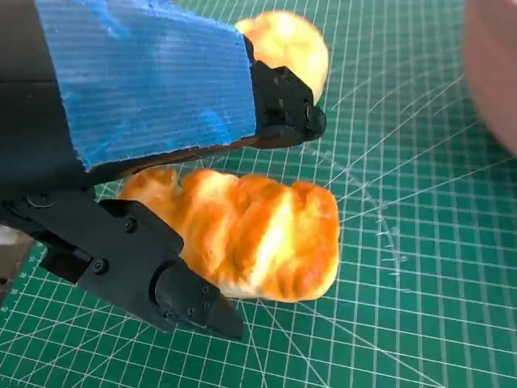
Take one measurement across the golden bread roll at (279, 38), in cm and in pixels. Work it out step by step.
Physical span ≈ 5.6 cm
Edges: (254, 19), (326, 73)
Span in pixels = sqrt((326 - 254)^2 + (73 - 19)^2) = 90 px
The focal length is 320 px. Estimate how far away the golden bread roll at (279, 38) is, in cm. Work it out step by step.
Distance = focal length * physical span / span in pixels = 320 * 5.6 / 90 = 19.9 cm
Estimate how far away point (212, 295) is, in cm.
10.3
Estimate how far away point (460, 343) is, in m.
0.14
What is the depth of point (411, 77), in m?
0.23
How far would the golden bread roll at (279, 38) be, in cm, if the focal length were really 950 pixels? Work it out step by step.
Distance = focal length * physical span / span in pixels = 950 * 5.6 / 90 = 59.1 cm
